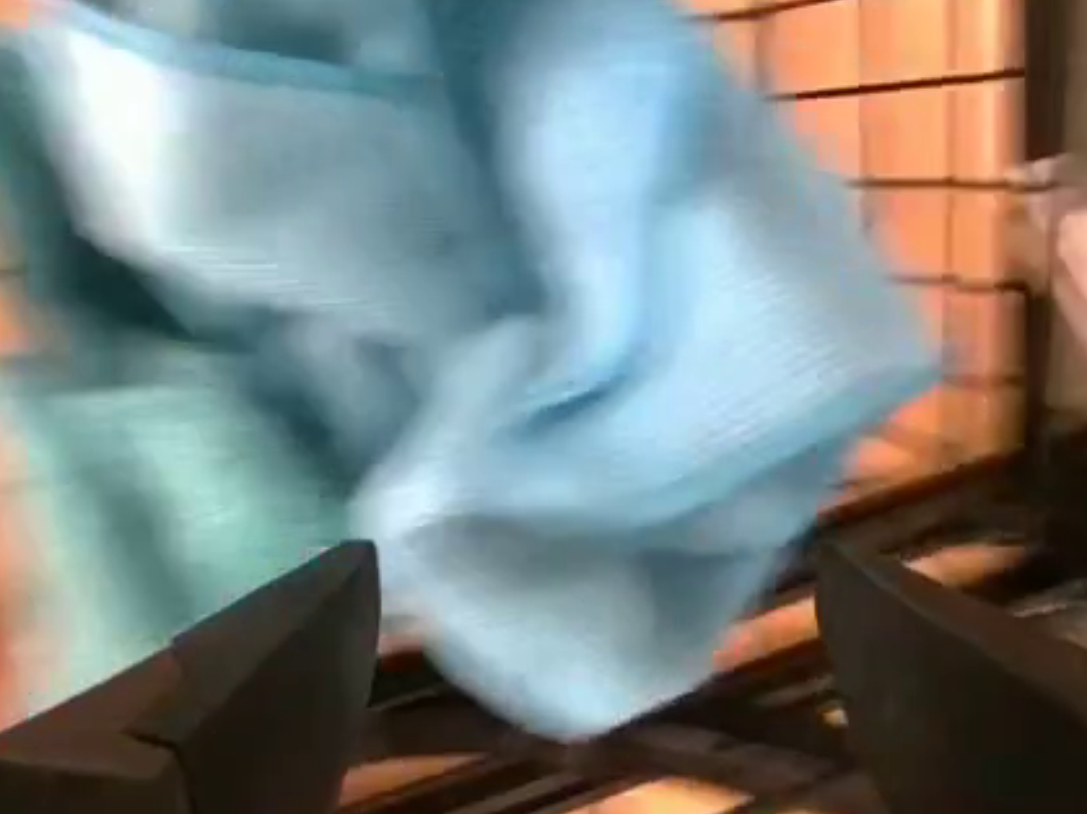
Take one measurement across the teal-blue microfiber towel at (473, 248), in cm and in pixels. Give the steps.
Actual size ≈ 11.1 cm
Endpoints: (279, 411), (711, 50)
Size in pixels = √((711 - 279)² + (411 - 50)²) = 563 px
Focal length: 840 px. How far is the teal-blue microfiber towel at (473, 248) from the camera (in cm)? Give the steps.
Depth = focal length × actual size / size in pixels = 840 × 11.1 / 563 = 16.6 cm
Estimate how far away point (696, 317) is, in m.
0.149
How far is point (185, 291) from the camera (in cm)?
17.8
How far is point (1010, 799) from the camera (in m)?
0.071
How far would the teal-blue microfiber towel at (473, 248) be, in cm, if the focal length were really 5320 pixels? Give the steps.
Depth = focal length × actual size / size in pixels = 5320 × 11.1 / 563 = 104.9 cm
